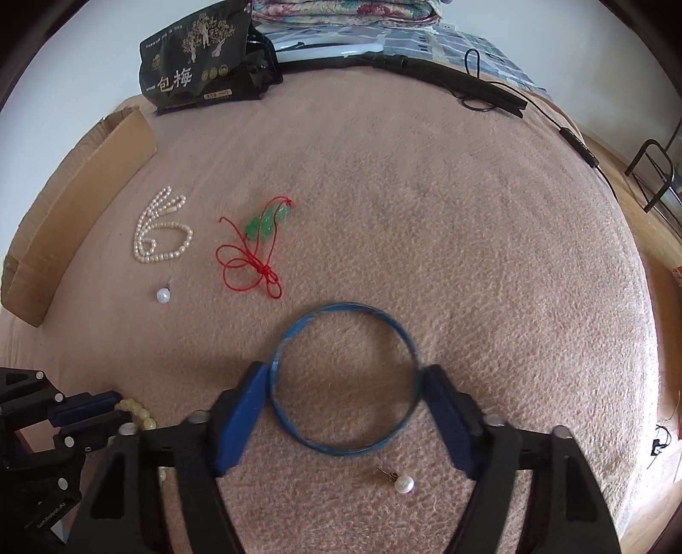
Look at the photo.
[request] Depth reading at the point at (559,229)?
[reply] about 13.9 cm
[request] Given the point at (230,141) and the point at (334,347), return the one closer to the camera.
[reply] the point at (334,347)
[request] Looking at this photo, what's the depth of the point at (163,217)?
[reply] about 16.2 cm
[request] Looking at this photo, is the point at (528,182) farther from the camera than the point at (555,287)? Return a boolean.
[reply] true
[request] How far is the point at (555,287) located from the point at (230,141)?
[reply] about 27.9 cm
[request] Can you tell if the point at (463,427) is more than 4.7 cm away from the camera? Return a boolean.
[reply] true
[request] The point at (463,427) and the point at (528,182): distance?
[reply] about 19.7 cm
